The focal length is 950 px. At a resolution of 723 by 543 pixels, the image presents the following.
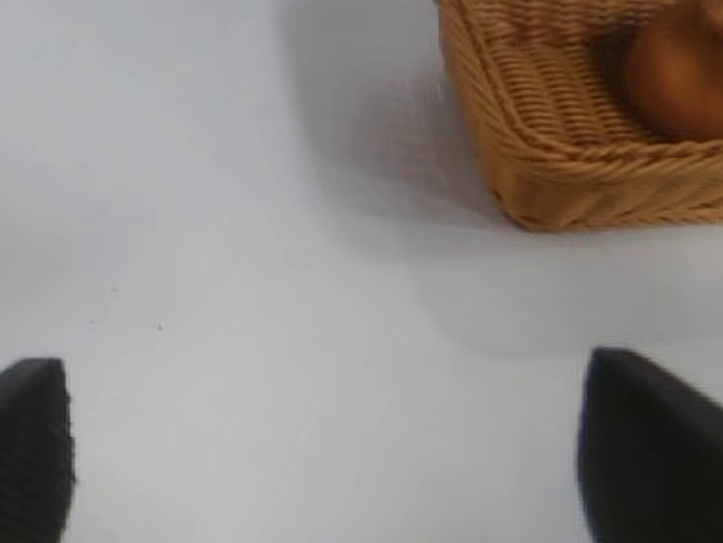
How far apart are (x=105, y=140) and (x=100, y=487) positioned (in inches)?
7.28

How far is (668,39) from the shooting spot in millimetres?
505

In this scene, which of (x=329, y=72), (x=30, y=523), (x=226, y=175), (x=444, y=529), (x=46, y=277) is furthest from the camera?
(x=329, y=72)

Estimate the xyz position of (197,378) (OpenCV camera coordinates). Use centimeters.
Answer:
(-7.0, 4.6, 40.5)

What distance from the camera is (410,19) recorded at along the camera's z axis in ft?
1.840

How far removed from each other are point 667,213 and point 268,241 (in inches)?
7.38

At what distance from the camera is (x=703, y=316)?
0.457 m

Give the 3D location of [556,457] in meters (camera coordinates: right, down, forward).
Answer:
(0.082, 0.078, 0.406)

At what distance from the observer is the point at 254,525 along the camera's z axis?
0.372m

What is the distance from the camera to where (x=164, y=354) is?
0.409 meters

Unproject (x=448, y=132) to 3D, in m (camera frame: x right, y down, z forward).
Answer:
(0.047, -0.075, 0.509)

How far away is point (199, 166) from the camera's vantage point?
1.556ft

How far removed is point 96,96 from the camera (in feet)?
1.615

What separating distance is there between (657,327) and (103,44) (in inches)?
12.84

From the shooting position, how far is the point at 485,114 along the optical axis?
1.347 ft

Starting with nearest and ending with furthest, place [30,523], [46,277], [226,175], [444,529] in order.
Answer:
[30,523]
[444,529]
[46,277]
[226,175]

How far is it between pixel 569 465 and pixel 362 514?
0.091 meters

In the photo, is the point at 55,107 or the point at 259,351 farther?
the point at 55,107

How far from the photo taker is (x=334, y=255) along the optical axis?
0.452 meters

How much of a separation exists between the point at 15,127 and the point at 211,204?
0.110 m

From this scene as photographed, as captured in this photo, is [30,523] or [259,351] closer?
[30,523]

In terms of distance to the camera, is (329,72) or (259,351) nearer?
(259,351)

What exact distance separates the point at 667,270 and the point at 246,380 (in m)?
0.214
